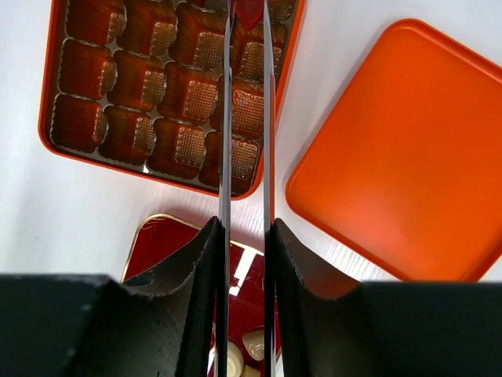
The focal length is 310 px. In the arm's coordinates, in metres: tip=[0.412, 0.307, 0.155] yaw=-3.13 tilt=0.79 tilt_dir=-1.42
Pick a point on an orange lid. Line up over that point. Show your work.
Orange lid: at (398, 177)
Spot straight below the gripper: (268, 193)
Gap right in the image ≈ 0.113 m
Gap up in the image ≈ 0.017 m
Image right, in the arm's axes = (cos(yaw), sin(yaw)) = (cos(-3.13), sin(-3.13)) = (-1.000, -0.012)
Image up, in the arm's axes = (-sin(yaw), cos(yaw)) = (0.012, -1.000)
Move = gap right × image right + gap up × image up = 0.113 × (-1.000, -0.012) + 0.017 × (0.012, -1.000) = (-0.113, -0.018) m
New position = tip + move = (0.412, 0.307) + (-0.113, -0.018) = (0.299, 0.289) m
Distance to move = √((-0.113)² + (-0.018)²) = 0.114 m
Lined up already (within 0.02 m)? 0.114 ≥ 0.02, so no
